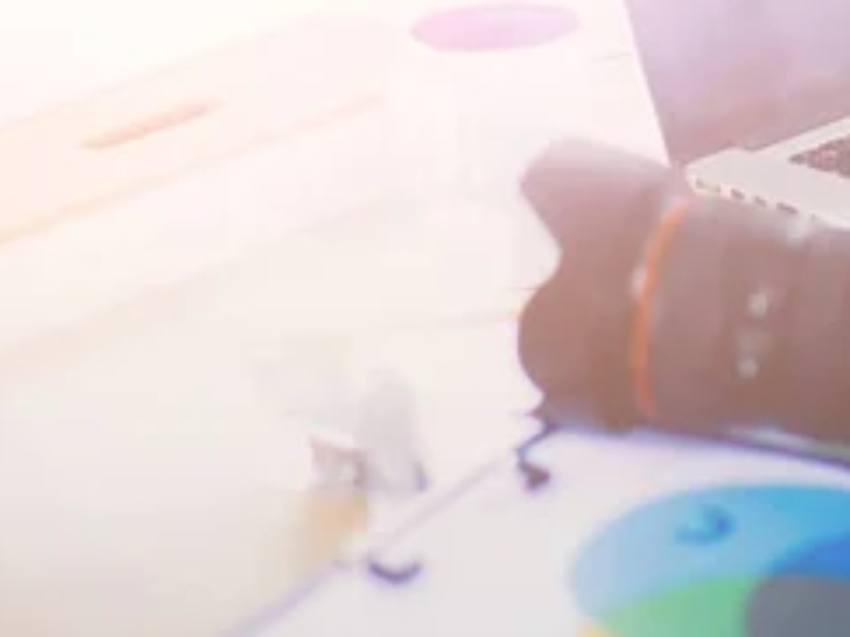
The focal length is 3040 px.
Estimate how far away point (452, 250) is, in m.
1.29
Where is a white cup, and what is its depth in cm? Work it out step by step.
Location: (487, 124)
Edge pixels: (480, 267), (491, 5)
Span in pixels = √((491 − 480)² + (267 − 5)²) = 262 px
Actual span ≈ 11.4 cm
Distance = focal length × actual span / span in pixels = 3040 × 11.4 / 262 = 132.3 cm
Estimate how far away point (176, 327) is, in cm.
125.1
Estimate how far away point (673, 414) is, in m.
1.10
